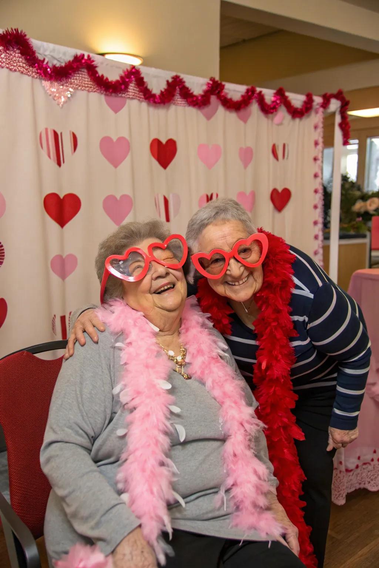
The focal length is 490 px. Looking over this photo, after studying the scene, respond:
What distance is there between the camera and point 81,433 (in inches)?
51.9

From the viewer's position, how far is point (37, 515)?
1.49 meters

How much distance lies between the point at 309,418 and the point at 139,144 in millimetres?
1650

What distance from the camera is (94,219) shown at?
8.25 feet

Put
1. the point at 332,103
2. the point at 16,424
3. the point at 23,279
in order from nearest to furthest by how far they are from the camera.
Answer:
the point at 16,424 → the point at 23,279 → the point at 332,103

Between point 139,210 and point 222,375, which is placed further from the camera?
point 139,210

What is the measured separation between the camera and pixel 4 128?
2.17m

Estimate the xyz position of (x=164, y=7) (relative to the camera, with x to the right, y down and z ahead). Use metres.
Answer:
(-0.15, -1.71, 3.03)

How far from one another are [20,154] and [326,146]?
16.9 feet

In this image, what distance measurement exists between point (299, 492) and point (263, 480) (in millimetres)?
326

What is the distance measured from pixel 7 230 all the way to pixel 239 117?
159cm

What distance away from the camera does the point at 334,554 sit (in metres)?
2.23

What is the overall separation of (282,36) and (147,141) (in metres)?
4.72

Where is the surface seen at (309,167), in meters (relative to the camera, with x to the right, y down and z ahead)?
(0.84, -0.82, 3.43)

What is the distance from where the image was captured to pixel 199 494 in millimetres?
1405

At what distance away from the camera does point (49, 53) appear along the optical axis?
2.25 metres

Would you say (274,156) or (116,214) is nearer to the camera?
(116,214)

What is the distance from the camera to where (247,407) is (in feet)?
5.08

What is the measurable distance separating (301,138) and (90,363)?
100 inches

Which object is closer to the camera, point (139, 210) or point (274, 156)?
point (139, 210)

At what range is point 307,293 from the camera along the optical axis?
163cm

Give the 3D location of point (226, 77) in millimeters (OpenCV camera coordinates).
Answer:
(540, -3035, 7203)

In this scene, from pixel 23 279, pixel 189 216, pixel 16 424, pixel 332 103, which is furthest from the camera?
pixel 332 103
